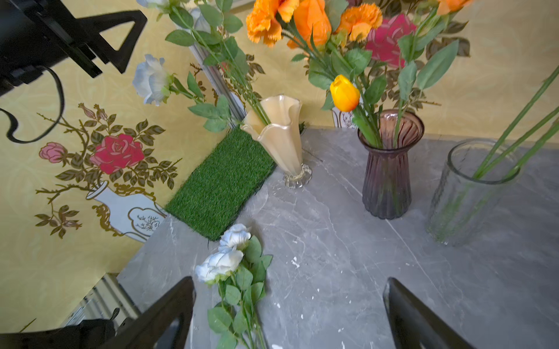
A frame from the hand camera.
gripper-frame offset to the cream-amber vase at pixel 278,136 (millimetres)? The TCP reaches the cream-amber vase at pixel 278,136 after a tool-frame translation of 19 millimetres to the left, 32 millimetres down and 355 millimetres forward.
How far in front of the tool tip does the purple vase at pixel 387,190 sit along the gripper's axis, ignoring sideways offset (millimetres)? 262 millimetres ahead.
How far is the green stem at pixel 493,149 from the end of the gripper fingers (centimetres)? About 32.8 centimetres from the green stem at pixel 493,149.
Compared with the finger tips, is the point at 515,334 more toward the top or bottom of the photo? The point at 515,334 is closer to the bottom edge than the finger tips.
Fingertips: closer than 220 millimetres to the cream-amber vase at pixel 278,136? nope
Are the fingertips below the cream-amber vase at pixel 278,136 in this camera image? Yep.
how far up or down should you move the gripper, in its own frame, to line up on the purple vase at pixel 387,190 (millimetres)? The TCP, moving up or down in the gripper frame to center on the purple vase at pixel 387,190, needs to go 104 millimetres down.
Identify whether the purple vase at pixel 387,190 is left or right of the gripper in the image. The answer is right.
